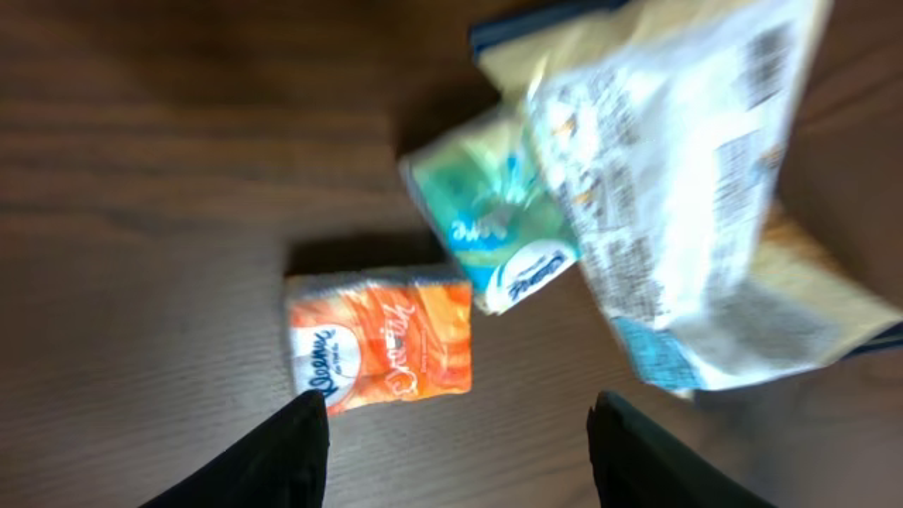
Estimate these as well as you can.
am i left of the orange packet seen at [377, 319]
nope
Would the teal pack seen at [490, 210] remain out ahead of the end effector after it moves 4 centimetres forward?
yep
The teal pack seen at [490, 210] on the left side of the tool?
nope
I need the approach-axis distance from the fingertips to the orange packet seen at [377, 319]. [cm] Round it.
8 centimetres from the fingertips.
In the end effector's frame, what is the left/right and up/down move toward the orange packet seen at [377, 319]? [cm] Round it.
You'd move 3 centimetres left and 3 centimetres down.
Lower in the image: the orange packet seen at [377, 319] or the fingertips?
The fingertips are lower in the image.
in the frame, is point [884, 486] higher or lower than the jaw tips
In the frame, point [884, 486] appears lower than the jaw tips.
